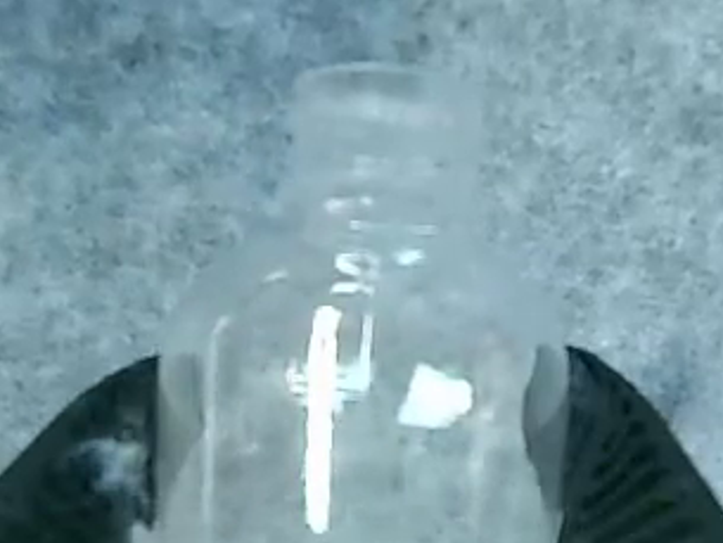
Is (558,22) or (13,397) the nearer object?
(558,22)

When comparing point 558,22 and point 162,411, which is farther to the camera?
point 558,22

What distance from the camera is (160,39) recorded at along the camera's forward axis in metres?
0.14

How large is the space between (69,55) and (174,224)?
0.091 feet

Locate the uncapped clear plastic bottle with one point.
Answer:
(352, 278)

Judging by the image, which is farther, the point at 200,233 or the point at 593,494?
the point at 200,233

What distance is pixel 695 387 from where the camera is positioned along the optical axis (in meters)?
0.17

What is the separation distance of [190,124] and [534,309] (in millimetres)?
58

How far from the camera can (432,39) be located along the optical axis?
0.14 m

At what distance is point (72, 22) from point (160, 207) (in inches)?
1.13

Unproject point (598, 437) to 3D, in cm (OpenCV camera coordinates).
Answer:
(2.4, 1.7, 11.0)

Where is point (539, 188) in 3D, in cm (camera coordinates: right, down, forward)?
(2.6, -1.2, 15.4)

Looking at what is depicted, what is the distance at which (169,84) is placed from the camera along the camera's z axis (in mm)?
147

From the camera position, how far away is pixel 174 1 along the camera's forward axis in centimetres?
14.2

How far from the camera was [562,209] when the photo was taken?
15.5cm

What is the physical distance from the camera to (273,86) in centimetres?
14.7

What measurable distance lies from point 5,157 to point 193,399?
55mm

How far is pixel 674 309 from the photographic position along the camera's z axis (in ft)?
0.53
